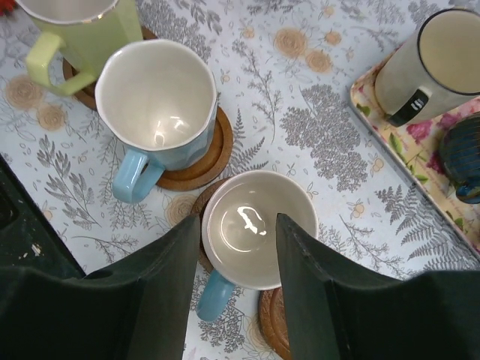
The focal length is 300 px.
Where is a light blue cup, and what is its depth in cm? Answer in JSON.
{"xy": [155, 90], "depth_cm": 25.7}
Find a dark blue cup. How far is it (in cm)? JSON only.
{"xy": [459, 149], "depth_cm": 30.9}
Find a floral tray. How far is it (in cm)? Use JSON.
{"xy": [412, 144], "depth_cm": 34.6}
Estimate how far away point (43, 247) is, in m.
0.293
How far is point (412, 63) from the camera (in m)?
0.276
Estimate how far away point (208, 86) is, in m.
0.216
